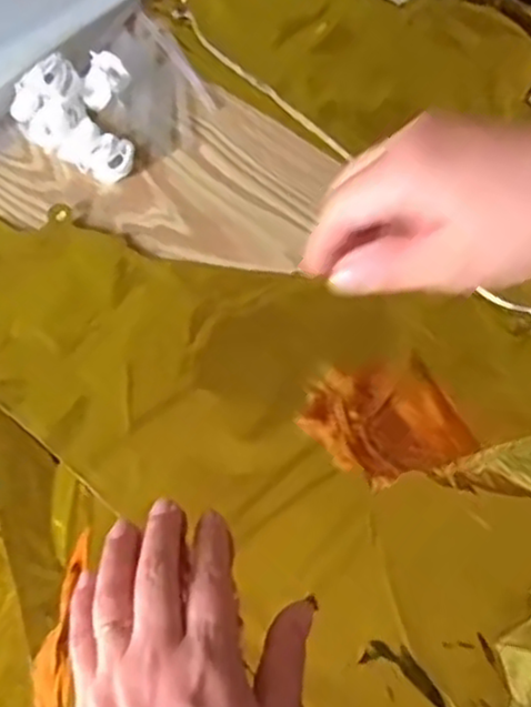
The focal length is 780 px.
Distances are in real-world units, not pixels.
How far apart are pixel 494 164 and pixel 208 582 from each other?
213mm

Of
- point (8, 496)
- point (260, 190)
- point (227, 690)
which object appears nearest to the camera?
point (227, 690)

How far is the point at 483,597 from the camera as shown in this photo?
1.235 feet

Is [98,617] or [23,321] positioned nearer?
[98,617]

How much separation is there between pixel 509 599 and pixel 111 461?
21.1cm

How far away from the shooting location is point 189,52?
54.8 centimetres

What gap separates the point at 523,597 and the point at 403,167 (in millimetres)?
219

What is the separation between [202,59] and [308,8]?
84 millimetres

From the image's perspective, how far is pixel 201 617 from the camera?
33.5cm

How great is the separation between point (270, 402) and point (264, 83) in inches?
9.29

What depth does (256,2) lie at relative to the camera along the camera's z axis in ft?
1.82

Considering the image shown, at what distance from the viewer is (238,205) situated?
1.598 ft

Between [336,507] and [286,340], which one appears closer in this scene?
[336,507]

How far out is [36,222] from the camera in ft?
1.58

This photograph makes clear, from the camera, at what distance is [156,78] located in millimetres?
531

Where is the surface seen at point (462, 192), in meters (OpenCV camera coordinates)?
(0.073, -0.060, 0.286)

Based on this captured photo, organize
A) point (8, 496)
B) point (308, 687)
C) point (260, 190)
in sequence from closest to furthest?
point (308, 687), point (8, 496), point (260, 190)

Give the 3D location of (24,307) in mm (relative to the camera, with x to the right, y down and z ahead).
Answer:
(-135, -26, 450)

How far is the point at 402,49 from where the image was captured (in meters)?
0.53

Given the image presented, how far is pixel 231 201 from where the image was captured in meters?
0.49

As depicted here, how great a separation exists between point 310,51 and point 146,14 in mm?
120

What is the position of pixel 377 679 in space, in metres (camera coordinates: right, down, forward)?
(0.052, 0.152, 0.362)

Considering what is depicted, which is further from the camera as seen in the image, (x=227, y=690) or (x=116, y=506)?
(x=116, y=506)
